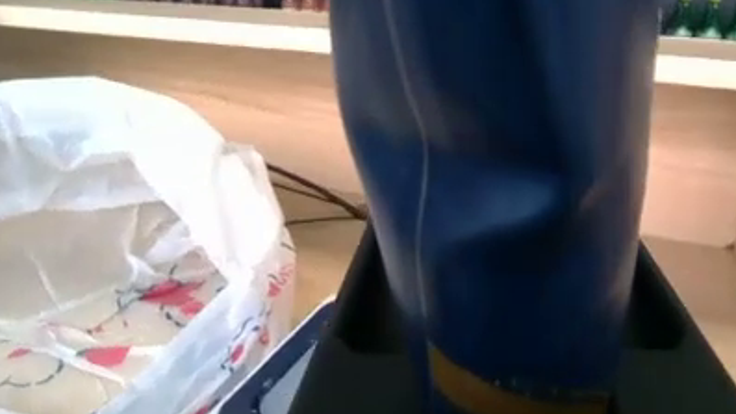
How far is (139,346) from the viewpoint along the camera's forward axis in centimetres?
40.1

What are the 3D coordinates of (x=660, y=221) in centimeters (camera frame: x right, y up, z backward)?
(26.7, -1.4, -52.4)

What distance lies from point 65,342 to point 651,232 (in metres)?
0.468

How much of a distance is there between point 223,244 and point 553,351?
0.407 meters

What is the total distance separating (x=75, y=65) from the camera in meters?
0.698

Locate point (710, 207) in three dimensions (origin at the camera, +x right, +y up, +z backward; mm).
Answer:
(301, 0, -499)

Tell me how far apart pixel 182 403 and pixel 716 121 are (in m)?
0.443

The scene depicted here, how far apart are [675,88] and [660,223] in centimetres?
12.7

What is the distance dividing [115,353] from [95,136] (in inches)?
6.42

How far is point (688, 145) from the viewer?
19.25 inches

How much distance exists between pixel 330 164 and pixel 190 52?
180 mm

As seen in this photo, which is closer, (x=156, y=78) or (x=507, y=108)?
(x=507, y=108)

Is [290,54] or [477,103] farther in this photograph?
[290,54]

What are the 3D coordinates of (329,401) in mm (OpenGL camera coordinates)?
(-4, -23, -74)

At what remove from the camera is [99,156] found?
474 mm

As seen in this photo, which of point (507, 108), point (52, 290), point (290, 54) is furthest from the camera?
point (290, 54)

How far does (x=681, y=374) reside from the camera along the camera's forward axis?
71 millimetres

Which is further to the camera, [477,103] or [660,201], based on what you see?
[660,201]

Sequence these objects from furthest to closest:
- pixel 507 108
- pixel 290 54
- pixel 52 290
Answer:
1. pixel 290 54
2. pixel 52 290
3. pixel 507 108

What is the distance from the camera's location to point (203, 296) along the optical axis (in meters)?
0.454

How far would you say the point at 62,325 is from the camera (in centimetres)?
42.7

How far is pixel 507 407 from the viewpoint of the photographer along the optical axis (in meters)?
0.063

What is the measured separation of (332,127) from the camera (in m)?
0.611
